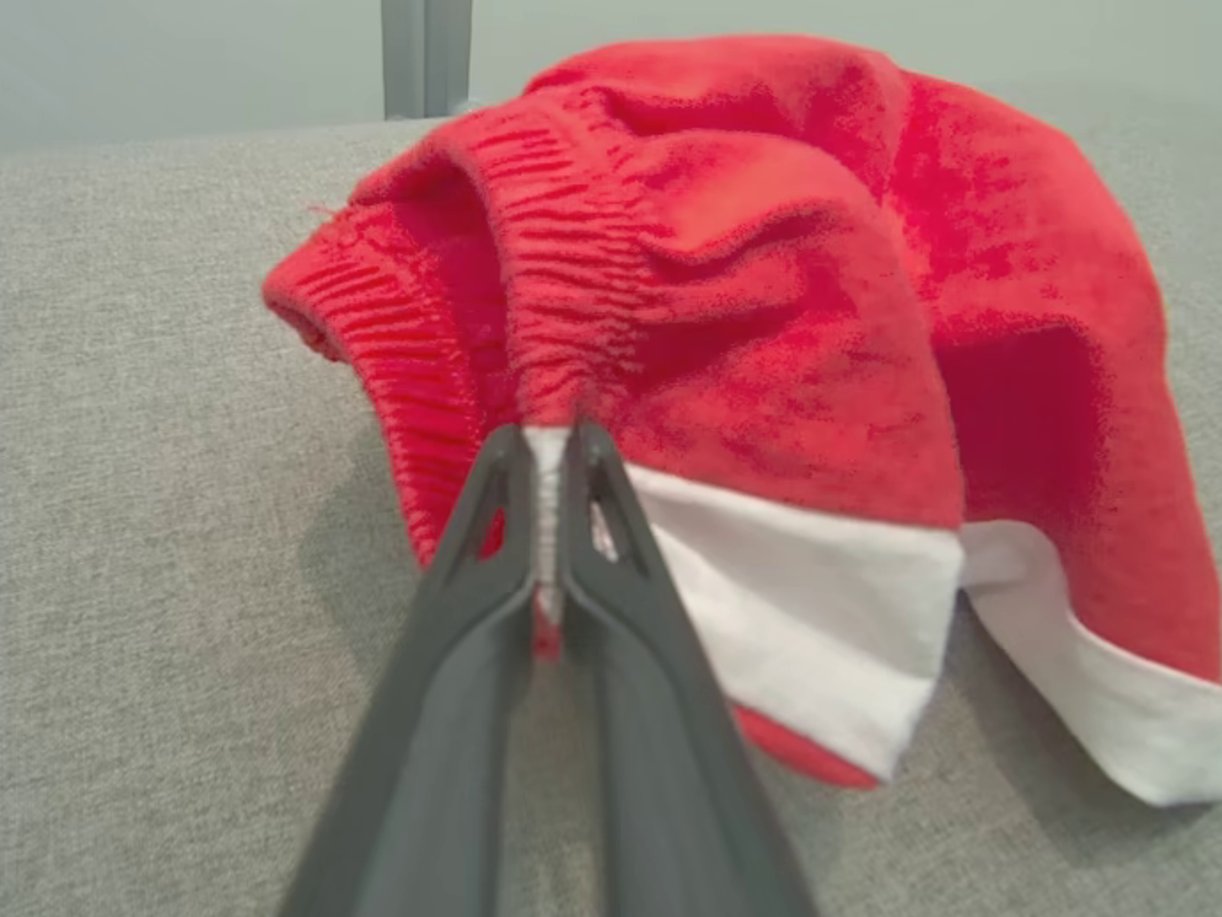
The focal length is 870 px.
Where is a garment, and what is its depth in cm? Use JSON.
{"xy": [667, 211], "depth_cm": 11.9}
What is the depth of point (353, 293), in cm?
13.5
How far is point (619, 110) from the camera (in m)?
0.132
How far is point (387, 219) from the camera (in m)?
0.138
